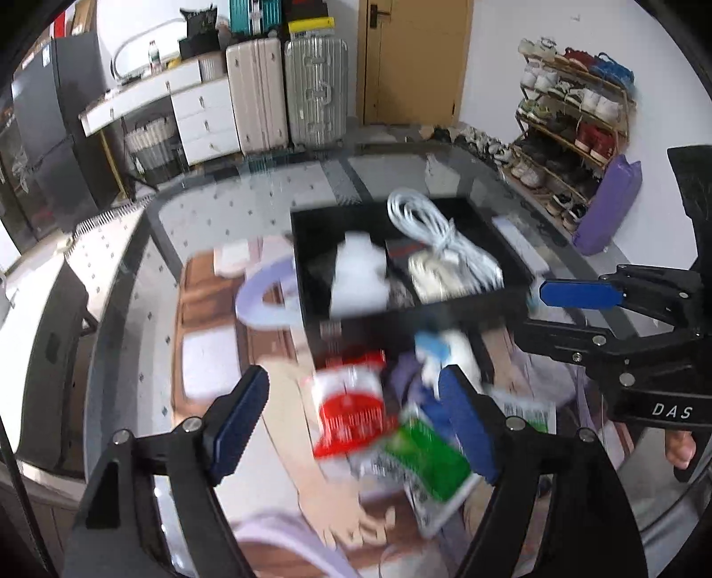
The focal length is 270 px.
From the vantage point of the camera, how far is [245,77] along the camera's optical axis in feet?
3.292

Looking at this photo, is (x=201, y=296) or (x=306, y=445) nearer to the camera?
(x=306, y=445)

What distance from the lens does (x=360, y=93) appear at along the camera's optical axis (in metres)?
1.645

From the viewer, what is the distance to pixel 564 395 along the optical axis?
0.614ft

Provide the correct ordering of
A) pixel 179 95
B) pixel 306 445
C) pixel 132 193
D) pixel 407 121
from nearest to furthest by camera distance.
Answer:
pixel 306 445 → pixel 179 95 → pixel 132 193 → pixel 407 121

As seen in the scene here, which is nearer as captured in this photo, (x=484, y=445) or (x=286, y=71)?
(x=484, y=445)

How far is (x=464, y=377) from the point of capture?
98mm

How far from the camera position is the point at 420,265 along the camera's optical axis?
0.257m

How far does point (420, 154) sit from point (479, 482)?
61.2cm

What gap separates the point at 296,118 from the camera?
129.6 cm

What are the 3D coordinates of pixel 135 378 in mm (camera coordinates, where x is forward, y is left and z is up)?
(198, 218, -82)

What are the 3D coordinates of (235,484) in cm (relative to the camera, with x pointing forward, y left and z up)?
(14.6, 8.4, -13.4)

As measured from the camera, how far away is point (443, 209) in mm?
250

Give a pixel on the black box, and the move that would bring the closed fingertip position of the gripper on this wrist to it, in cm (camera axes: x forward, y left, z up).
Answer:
(468, 306), offset (5.0, -8.1, 2.7)

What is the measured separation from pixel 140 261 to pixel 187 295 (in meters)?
0.172

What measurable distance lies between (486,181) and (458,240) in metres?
0.335

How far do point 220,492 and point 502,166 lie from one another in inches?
78.34

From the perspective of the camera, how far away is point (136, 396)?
0.613 ft
